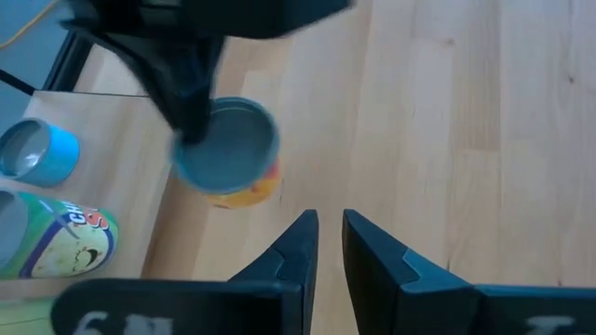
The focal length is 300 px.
How big is the gap between the gripper tips and the can located at column 59, row 234?
It's 22.2 centimetres.

